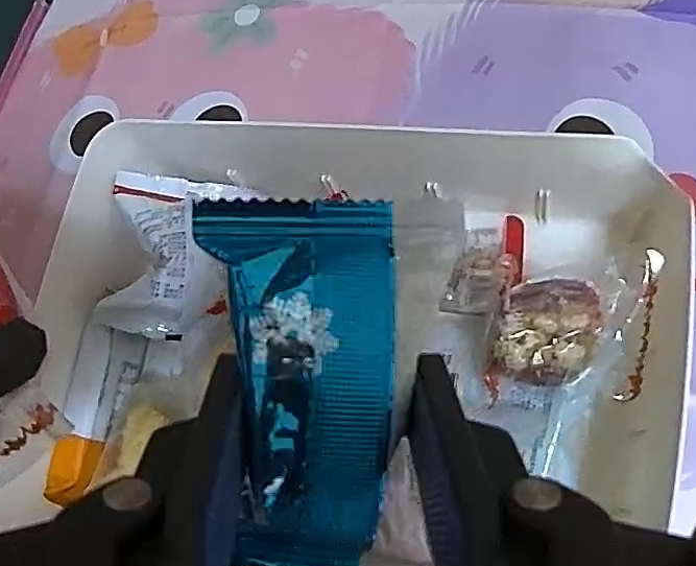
For pixel (289, 97) versus the white tray located at (676, 324), closer to the camera is the white tray located at (676, 324).
From the white tray located at (676, 324) to pixel (470, 14) it is 25.9 cm.
Looking at pixel (470, 14) and pixel (28, 395), the one further back is pixel (470, 14).
The photo places pixel (384, 100) at a depth of 39.4 cm.
In this image, the depth of pixel (164, 67) is roughly 45.5 cm.
